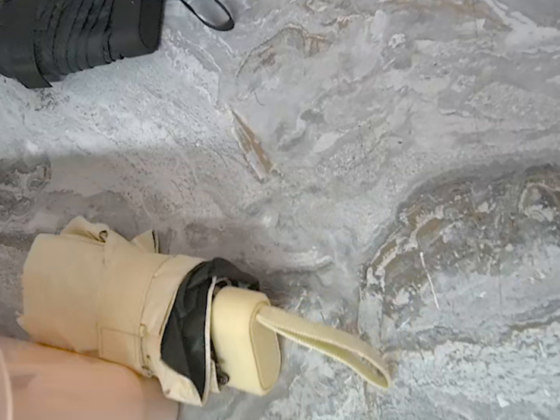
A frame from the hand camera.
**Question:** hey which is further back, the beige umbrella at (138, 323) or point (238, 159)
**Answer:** point (238, 159)

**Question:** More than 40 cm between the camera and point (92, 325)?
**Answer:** no

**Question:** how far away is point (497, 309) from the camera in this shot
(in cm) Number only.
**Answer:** 23.9

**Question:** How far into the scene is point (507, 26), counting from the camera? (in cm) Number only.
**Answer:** 26.1

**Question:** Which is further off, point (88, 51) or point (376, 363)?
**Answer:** point (88, 51)

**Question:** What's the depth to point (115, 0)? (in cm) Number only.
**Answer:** 35.6

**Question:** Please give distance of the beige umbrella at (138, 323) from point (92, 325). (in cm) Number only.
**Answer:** 3.4

